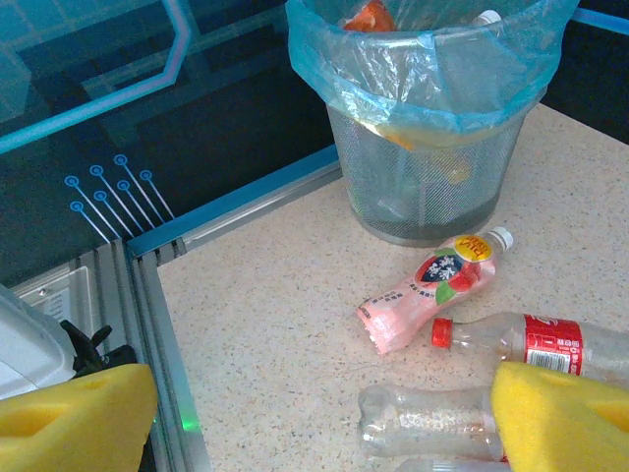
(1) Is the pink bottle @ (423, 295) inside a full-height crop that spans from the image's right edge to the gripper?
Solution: yes
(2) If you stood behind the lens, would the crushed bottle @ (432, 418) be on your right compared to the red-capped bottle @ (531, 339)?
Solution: no
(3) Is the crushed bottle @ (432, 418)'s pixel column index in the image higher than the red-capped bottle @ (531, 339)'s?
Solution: no
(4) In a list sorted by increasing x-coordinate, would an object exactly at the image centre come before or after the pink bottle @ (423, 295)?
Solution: before
